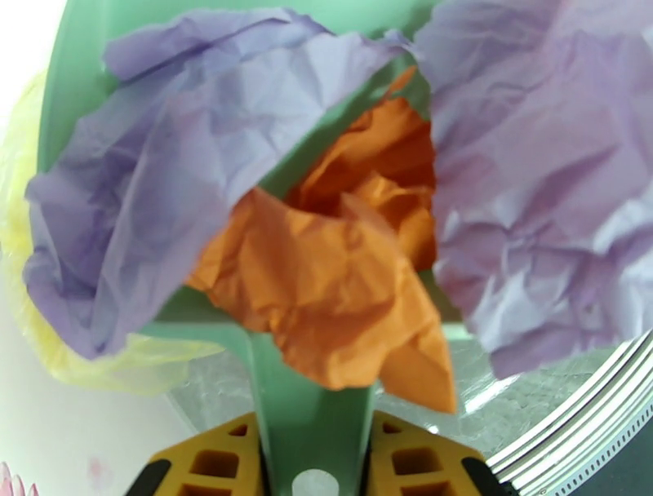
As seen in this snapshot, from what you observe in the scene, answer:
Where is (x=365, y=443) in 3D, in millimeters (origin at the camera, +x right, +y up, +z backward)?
(10, -40, -65)

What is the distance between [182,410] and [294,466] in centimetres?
48.7

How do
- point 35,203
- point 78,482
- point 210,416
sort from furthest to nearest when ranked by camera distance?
1. point 210,416
2. point 78,482
3. point 35,203

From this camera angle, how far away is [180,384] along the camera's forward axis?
0.459m

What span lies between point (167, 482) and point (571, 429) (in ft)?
1.591

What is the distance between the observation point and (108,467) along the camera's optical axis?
33.4 centimetres

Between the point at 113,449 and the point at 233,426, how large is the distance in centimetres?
46.5

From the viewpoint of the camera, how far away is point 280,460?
0.067 m

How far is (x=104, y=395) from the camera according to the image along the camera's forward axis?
424 millimetres

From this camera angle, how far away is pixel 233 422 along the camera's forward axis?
0.080 metres

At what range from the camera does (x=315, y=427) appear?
6.6 centimetres

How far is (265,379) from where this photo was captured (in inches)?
2.55

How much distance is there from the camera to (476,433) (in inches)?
13.58

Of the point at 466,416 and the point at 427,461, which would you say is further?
the point at 466,416

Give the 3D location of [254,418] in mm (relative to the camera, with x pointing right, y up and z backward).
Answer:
(-17, -43, -82)

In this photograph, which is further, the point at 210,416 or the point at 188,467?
the point at 210,416

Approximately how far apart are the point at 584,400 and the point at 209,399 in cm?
52.5

